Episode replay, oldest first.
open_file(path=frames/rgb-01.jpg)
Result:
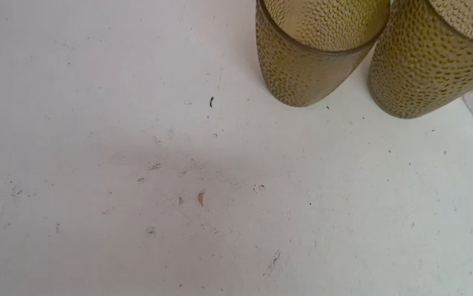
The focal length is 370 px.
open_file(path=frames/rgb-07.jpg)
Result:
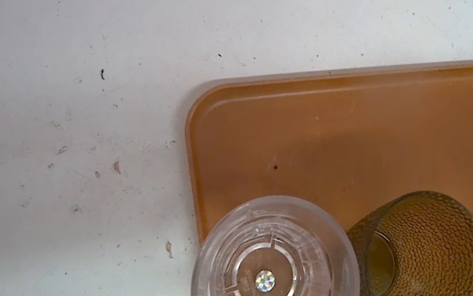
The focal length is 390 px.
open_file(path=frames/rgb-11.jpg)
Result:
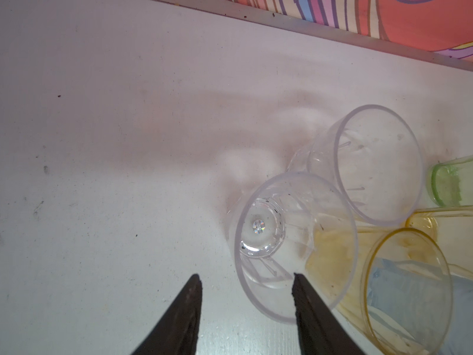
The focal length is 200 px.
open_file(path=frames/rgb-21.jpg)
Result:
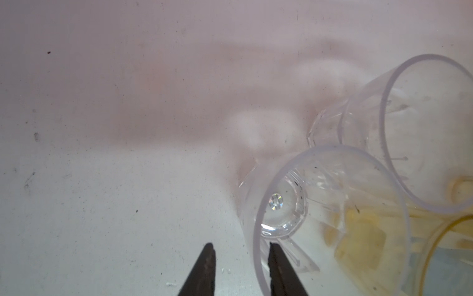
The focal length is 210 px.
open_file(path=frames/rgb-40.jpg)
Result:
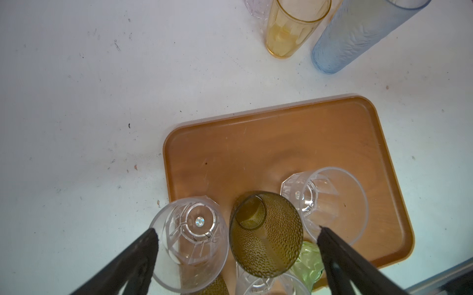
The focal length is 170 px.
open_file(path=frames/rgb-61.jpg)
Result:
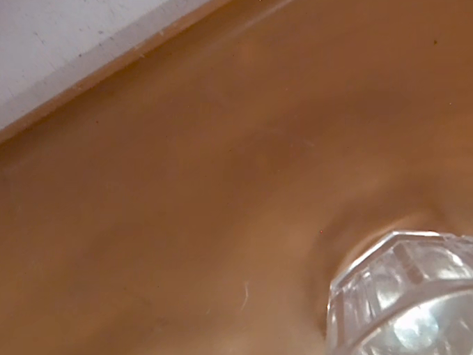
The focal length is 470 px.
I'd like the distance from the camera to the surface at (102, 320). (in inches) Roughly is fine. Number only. 7
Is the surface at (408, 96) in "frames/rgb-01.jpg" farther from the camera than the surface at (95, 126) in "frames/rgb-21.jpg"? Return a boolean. True
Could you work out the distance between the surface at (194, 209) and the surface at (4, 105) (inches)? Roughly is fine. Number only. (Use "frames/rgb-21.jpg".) 6
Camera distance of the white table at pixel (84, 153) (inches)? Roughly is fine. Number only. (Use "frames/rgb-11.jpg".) 7
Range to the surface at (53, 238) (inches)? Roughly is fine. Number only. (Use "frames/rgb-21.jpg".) 6
